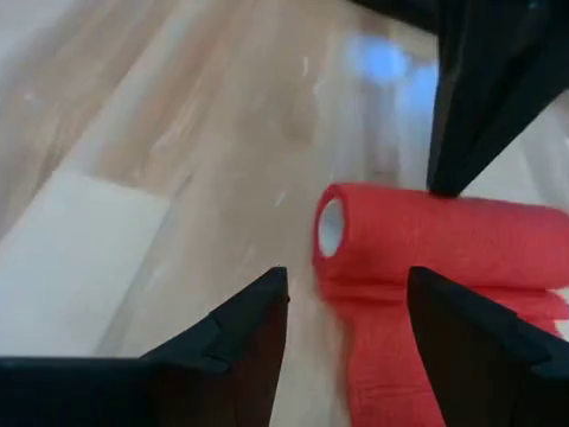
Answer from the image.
[INFO] pixel (491, 228) camera range: 5 inches
[INFO] farther from viewpoint pixel (318, 51) vs pixel (189, 201): Pixel (318, 51)
[INFO] less depth (pixel (2, 281) vs pixel (250, 303)): Pixel (250, 303)
[INFO] pixel (439, 298) range from camera: 3 inches
[INFO] pixel (263, 53) depth estimate: 8 inches
[INFO] distance between pixel (189, 201) and pixel (318, 51): 5 inches
